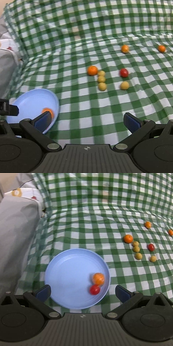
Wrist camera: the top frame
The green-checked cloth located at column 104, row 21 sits 22.5 in from the camera.
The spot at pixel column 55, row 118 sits 12.0 in from the camera.
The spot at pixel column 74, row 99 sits 14.5 in from the camera.
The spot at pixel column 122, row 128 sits 10.6 in from the camera.
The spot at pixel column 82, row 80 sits 16.8 in from the camera.
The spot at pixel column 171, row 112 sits 9.9 in from the camera.
